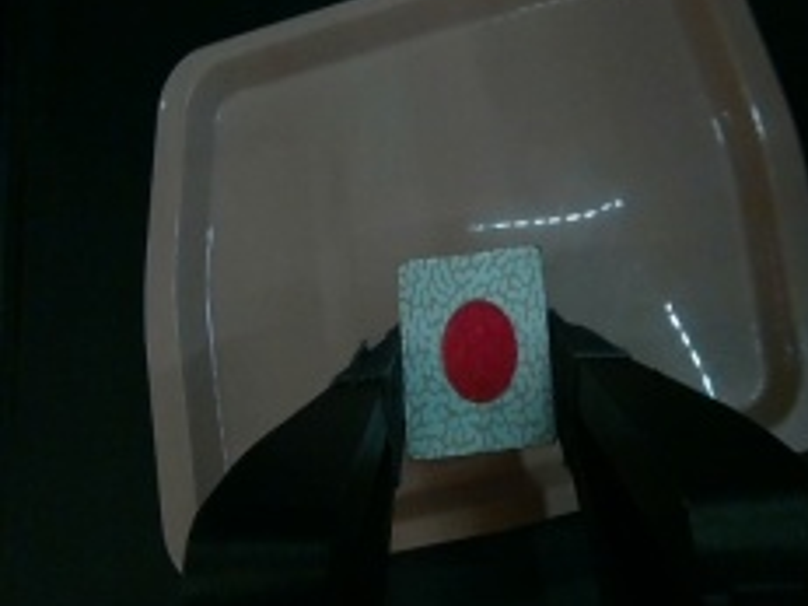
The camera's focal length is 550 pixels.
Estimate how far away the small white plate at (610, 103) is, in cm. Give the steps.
Real span ≈ 22.3 cm
Edges: (149, 289), (803, 169)
Span in pixels = √((803 - 149)² + (289 - 169)²) = 665 px
Distance from the camera = focal length × real span / span in pixels = 550 × 22.3 / 665 = 18.4 cm
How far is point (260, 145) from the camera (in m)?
0.21
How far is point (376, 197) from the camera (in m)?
0.20
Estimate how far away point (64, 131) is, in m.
0.22
